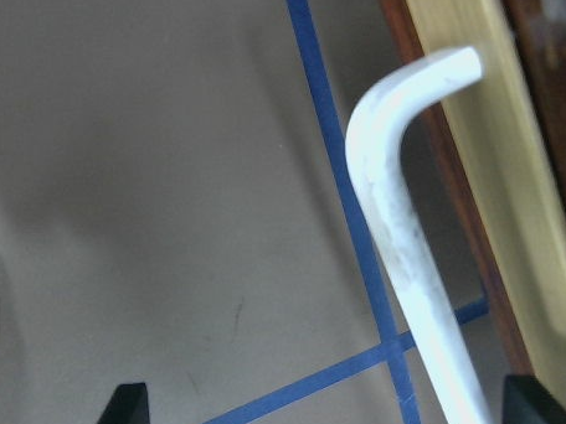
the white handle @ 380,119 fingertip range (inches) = 3
